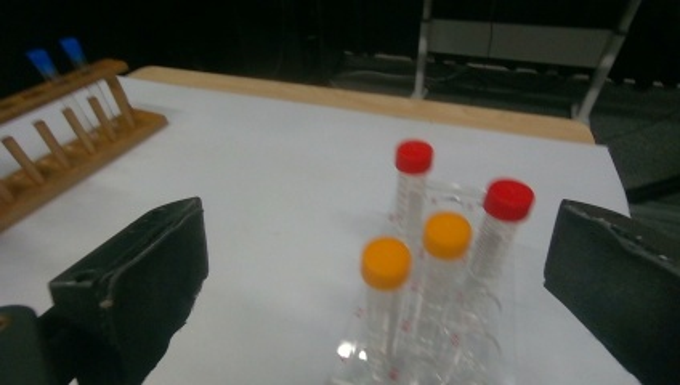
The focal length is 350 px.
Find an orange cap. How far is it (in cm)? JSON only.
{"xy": [385, 260], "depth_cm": 14.1}
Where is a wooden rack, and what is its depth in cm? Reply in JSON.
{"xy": [45, 175], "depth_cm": 37.8}
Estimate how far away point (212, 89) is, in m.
0.611
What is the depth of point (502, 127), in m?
0.472
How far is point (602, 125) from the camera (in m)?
1.552
